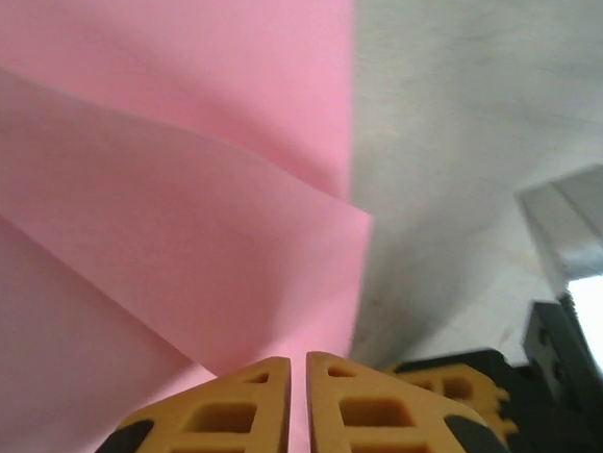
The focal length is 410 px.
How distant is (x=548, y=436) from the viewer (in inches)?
4.38

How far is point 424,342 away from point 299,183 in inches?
4.89

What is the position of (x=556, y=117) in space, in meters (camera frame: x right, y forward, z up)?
(0.125, 0.199, 0.053)

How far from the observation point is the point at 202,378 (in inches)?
3.87

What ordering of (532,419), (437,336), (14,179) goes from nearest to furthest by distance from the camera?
(14,179) → (532,419) → (437,336)

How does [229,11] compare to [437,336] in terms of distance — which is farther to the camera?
[437,336]

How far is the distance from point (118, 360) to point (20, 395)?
0.017m

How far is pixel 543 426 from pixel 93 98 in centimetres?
13.6

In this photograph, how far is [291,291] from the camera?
4.25 inches

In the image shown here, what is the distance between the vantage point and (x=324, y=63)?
3.49 inches

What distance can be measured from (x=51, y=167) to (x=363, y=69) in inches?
2.79

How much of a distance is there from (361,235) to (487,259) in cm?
11.3

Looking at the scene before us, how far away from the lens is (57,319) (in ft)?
0.227

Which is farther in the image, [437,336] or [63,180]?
[437,336]

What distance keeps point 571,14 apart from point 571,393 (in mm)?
147

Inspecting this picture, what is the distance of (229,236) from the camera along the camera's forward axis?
89 mm

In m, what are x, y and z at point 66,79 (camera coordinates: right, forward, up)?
(-0.034, 0.057, 0.021)

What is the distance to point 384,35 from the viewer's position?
0.098m

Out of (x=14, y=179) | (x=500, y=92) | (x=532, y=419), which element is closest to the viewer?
(x=14, y=179)

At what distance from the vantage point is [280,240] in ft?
0.325

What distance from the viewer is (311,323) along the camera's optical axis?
0.394ft

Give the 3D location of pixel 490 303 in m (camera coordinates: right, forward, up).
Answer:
(0.108, 0.234, -0.044)

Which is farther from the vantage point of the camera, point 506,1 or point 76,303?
point 506,1
